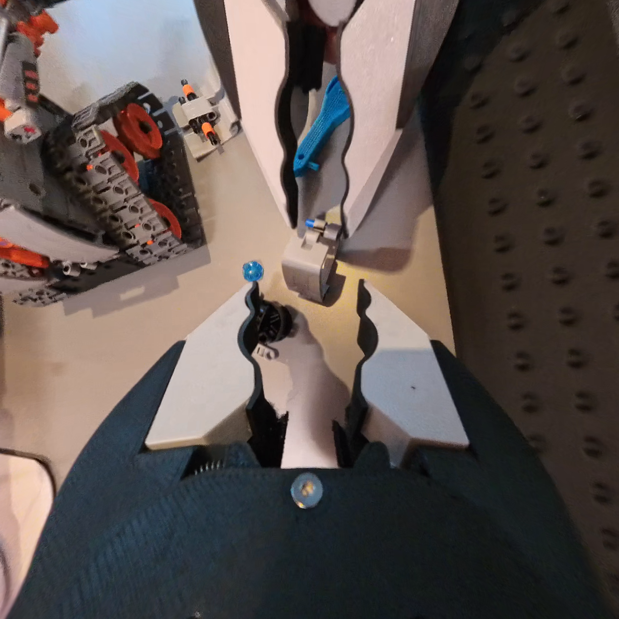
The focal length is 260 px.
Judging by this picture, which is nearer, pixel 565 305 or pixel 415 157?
pixel 565 305

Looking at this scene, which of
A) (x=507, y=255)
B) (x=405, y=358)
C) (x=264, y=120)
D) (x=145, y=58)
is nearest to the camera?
(x=405, y=358)

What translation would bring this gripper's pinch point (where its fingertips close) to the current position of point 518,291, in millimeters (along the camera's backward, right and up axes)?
(10, 114, -6)

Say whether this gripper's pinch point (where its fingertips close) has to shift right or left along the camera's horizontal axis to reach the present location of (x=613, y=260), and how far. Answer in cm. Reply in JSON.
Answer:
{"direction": "right", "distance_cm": 15.5}

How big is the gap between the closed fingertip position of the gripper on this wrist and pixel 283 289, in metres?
0.046

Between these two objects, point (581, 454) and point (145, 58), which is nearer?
point (581, 454)

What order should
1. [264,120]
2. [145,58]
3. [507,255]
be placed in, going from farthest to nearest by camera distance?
[145,58]
[507,255]
[264,120]

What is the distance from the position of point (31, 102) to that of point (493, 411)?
0.228 m

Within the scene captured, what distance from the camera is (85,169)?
0.150 metres

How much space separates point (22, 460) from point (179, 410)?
30.4 cm

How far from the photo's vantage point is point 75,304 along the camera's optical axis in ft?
0.778

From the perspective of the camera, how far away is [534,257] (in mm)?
141

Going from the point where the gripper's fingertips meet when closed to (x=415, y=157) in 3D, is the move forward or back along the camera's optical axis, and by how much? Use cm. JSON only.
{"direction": "forward", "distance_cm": 2.5}

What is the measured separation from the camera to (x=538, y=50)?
0.479 ft

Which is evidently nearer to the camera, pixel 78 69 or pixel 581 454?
pixel 581 454

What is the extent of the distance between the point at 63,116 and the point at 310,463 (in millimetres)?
282

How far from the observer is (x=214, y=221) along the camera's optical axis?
0.688ft

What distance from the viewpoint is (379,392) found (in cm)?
7.2

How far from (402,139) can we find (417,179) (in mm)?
31

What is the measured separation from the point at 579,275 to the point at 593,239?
2.0cm

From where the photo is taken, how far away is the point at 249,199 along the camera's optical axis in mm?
204

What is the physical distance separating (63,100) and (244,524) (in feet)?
1.295

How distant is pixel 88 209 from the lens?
162 millimetres

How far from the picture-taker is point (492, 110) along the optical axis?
15.0 centimetres

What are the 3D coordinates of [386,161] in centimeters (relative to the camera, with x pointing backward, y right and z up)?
(-12.2, 3.6, 7.0)

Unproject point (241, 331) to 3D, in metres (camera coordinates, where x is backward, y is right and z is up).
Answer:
(-0.095, -0.025, -0.008)

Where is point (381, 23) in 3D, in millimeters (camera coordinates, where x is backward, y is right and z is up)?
(-90, 25, 99)
